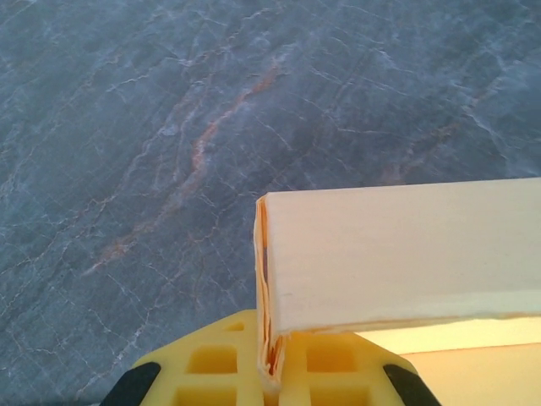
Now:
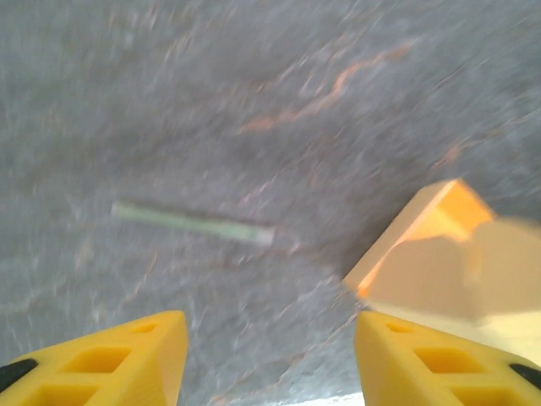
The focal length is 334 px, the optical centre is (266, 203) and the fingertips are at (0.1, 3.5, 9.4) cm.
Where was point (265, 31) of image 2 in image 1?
[98, 125]
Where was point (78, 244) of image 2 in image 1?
out of view
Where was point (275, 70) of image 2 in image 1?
[118, 169]
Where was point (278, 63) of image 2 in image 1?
[120, 160]
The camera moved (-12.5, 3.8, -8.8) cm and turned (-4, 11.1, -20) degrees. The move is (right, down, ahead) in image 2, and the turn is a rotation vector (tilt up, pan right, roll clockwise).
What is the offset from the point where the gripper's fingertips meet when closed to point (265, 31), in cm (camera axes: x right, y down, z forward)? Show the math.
Match in image 1: (98, 125)
Lens distortion: small
Without the rotation = (98, 125) rotated by (4, -11.1, 20) degrees = (51, 16)
Parallax in x = 51 − 265 = -214 px
Pixels from centre = 51 − 266 = -215 px
Depth = (focal length × move right − pixels from centre × move ahead) / parallax = (334 × (-12.5) − (-215) × (-8.8)) / (-214) = (-4175 − 1892) / (-214) = -6067 / (-214) = 28.4 cm
Right of the camera ≈ 0.0 cm
Down from the camera ≈ -14.8 cm
From the fingertips = (right, down, depth) − fingertips = (0.0, -14.8, 28.4) − (0.1, 3.5, 9.4) = (-0.1, -18.3, 19.0) cm
Between the fingers? no
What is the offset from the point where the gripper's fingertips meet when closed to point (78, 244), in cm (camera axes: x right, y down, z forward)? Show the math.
Match in image 1: out of view, so can't triangulate
Depth ≈ 24.2 cm
Right of the camera ≈ -13.8 cm
Down from the camera ≈ 3.0 cm
From the fingertips = (right, down, depth) − fingertips = (-13.8, 3.0, 24.2) − (0.1, 3.5, 9.4) = (-13.9, -0.5, 14.8) cm
Between the fingers? no
